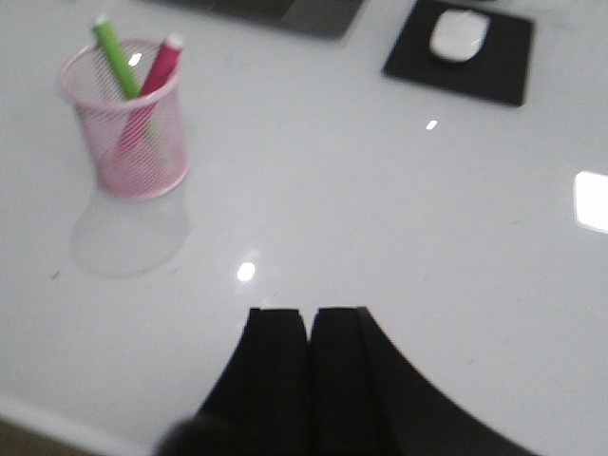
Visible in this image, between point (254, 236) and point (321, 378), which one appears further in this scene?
point (254, 236)

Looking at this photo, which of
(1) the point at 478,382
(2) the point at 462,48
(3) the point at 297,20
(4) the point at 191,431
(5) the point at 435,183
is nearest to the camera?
(4) the point at 191,431

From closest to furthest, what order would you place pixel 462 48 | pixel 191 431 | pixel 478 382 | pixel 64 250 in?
pixel 191 431 < pixel 478 382 < pixel 64 250 < pixel 462 48

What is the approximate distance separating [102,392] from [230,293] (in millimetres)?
106

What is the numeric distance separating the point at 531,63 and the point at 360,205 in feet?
1.094

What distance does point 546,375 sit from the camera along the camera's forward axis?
1.063 feet

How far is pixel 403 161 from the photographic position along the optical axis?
0.458 metres

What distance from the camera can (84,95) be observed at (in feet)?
1.253

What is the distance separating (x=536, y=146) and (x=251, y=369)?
1.555 ft

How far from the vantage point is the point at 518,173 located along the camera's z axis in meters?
0.453

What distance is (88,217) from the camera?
15.58 inches

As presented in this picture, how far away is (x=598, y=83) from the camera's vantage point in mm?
559

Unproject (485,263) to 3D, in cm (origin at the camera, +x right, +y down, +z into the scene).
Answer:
(15.1, 3.8, 38.3)

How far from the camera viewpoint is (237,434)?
7.3cm

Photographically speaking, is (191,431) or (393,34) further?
(393,34)

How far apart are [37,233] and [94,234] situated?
0.148 feet

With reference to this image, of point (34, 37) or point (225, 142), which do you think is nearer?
point (225, 142)

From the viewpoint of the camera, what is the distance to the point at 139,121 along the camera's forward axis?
35.1 centimetres

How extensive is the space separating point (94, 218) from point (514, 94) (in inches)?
18.05

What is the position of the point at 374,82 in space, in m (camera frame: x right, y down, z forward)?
(0.085, -0.155, 0.540)

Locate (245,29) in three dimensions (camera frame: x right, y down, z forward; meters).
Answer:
(-0.070, -0.237, 0.597)

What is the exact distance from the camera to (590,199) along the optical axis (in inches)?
17.13

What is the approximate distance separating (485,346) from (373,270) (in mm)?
96
